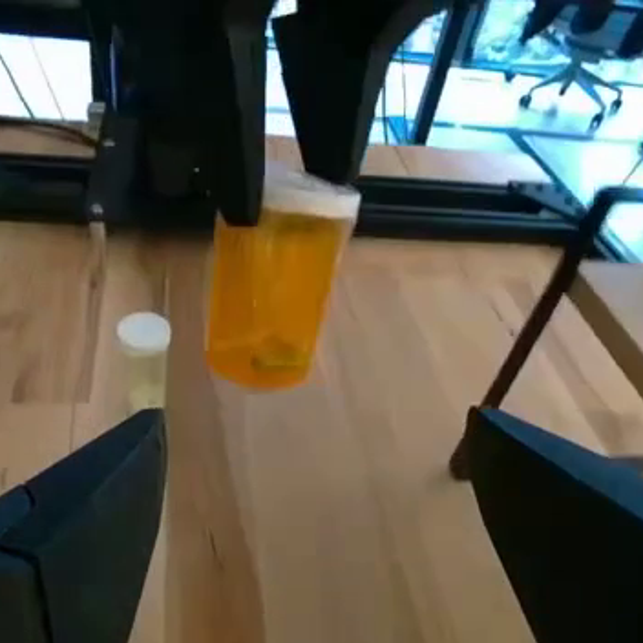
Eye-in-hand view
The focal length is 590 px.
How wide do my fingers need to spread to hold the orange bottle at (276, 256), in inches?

My estimate is 1.6 in.

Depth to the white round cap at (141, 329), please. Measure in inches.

About 11.7 in from the camera.

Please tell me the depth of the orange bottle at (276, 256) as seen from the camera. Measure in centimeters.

Somewhere near 18.6 cm.

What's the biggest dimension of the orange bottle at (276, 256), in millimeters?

I'd say 72 mm.

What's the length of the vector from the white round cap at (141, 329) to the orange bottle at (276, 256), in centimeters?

Somewhere around 13.2 cm.

